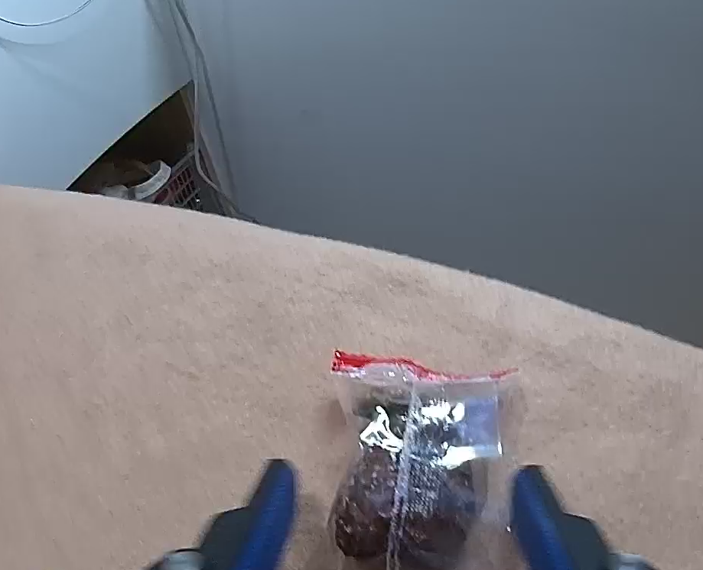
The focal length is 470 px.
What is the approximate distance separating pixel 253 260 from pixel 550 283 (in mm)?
607

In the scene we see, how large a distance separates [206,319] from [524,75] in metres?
0.470

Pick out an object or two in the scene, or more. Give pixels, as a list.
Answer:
- clear packet (418, 481)

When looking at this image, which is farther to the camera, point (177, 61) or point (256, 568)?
point (177, 61)

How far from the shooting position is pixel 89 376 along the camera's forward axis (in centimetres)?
16.6

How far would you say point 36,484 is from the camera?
0.138 metres

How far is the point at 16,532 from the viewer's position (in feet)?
0.412

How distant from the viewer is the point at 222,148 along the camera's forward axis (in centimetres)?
79.7

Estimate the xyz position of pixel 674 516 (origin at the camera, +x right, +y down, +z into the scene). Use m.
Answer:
(0.094, 0.065, 0.101)

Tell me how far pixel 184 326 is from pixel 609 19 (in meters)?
0.489

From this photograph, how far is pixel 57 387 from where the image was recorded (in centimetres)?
16.6

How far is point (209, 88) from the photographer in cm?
70.6

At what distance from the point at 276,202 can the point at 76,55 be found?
0.449 meters

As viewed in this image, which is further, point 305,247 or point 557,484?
point 305,247

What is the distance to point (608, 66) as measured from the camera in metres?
0.421

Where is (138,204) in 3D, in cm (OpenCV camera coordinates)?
(-11.8, -4.7, 24.0)

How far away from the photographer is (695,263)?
1.730 feet

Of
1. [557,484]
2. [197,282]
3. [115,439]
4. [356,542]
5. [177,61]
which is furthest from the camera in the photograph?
[177,61]
